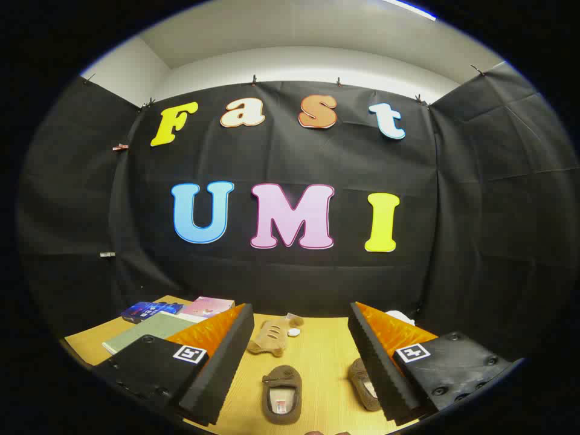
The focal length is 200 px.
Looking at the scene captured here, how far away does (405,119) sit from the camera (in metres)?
0.876

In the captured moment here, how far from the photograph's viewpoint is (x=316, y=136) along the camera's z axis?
2.844 feet

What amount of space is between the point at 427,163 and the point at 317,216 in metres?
0.719

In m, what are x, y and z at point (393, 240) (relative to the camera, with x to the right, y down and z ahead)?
(0.484, 0.120, 0.839)

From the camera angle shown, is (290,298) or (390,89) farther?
(390,89)

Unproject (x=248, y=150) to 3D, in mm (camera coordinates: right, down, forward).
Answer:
(-197, -357, 866)

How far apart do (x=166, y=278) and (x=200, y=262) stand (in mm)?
290

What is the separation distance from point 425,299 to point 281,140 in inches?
47.71

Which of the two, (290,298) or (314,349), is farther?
(290,298)

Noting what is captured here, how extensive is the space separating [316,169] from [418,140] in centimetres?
65.9

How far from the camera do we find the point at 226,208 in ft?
2.798

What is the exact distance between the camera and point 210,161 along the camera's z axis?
2.855ft

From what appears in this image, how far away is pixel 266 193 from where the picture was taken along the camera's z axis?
849 millimetres

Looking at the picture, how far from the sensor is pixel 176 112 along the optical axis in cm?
90.6

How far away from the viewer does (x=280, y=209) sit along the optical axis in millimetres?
844

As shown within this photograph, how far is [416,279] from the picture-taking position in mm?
830

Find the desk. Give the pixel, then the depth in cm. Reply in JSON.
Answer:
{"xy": [324, 356], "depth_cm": 44.5}

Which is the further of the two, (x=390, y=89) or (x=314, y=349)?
(x=390, y=89)
